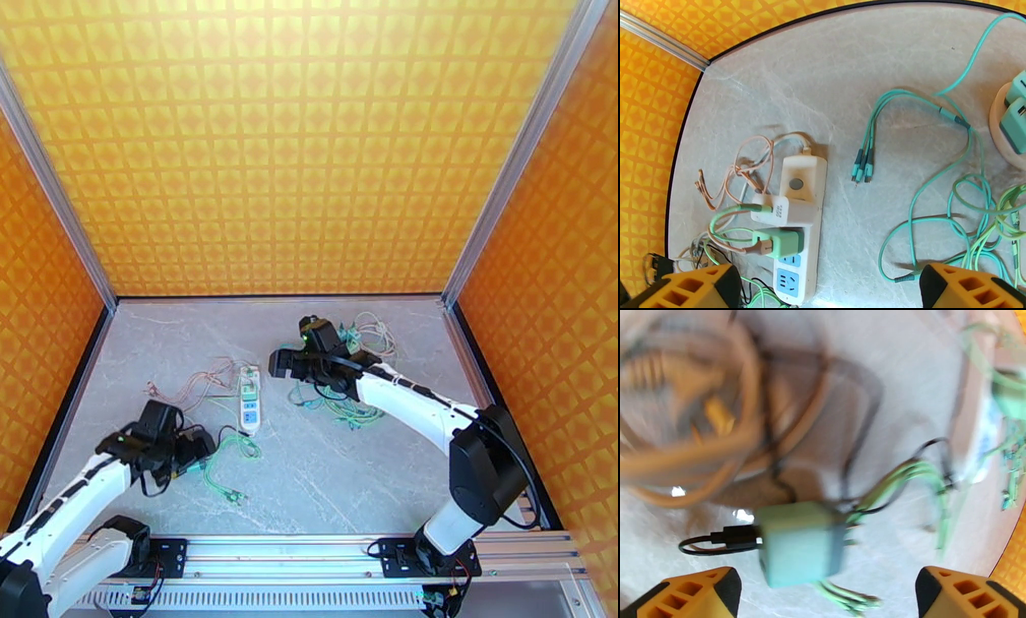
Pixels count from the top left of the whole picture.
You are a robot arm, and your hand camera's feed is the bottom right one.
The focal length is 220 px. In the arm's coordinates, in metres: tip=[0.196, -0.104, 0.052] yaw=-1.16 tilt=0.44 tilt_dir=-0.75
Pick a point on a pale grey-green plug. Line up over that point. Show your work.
Pale grey-green plug: at (800, 550)
Where the gripper would land: (819, 561)
Gap right in the image ≈ -0.010 m
Gap up in the image ≈ 0.010 m
Image right, in the arm's axes = (cos(yaw), sin(yaw)) = (cos(-1.16), sin(-1.16)) = (0.399, -0.917)
Image up, in the arm's axes = (-sin(yaw), cos(yaw)) = (0.917, 0.399)
Move = gap right × image right + gap up × image up = -0.010 × (0.399, -0.917) + 0.010 × (0.917, 0.399) = (0.005, 0.013) m
Target = tip + move = (0.196, -0.104) + (0.005, 0.013) = (0.201, -0.091) m
Length of the move = √(0.005² + 0.013²) = 0.014 m
Lined up before the move (within 0.02 m)? 0.014 < 0.02, so yes
